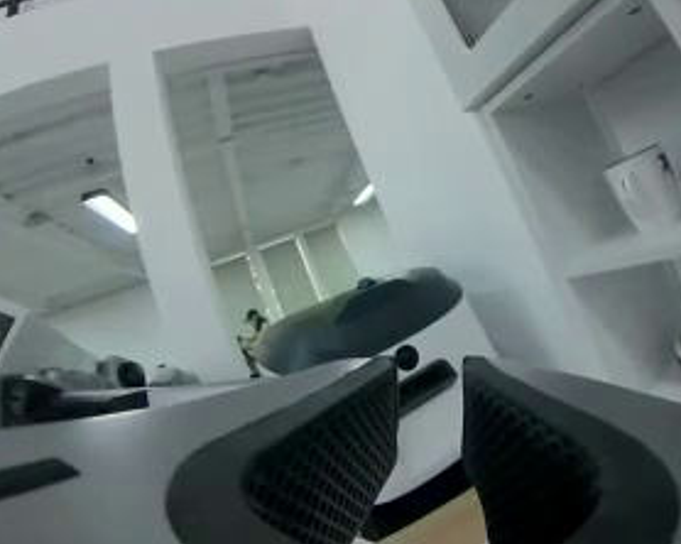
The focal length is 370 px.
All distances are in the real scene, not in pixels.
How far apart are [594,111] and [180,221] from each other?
148.5cm

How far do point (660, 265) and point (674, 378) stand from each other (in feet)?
0.599

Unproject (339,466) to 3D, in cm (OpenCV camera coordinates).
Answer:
(-0.2, 5.0, 9.6)

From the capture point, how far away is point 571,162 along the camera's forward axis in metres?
0.447

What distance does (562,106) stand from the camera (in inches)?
17.89

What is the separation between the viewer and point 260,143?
3.217m

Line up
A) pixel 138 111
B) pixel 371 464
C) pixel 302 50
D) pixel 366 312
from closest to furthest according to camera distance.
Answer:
pixel 371 464 < pixel 366 312 < pixel 138 111 < pixel 302 50

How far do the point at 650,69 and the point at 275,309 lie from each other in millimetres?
6353

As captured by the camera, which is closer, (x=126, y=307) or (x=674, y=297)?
(x=674, y=297)

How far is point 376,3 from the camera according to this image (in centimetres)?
100.0

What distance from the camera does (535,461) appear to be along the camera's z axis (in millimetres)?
75

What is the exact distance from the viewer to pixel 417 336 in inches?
31.73

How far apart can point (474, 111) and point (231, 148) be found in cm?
301.2

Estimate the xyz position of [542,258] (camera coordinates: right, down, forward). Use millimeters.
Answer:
(266, -8, 449)

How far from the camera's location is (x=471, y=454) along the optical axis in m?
0.106

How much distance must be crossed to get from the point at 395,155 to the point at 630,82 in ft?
3.094

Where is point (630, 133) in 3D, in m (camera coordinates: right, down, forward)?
(0.458, -0.202, 0.438)

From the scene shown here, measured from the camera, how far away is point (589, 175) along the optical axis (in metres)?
0.453

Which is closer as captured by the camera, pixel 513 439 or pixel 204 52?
pixel 513 439

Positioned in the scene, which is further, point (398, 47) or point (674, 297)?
point (398, 47)

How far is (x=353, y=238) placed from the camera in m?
6.285

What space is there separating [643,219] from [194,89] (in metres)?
2.451

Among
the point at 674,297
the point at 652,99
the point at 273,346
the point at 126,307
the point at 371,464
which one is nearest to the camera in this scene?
the point at 371,464
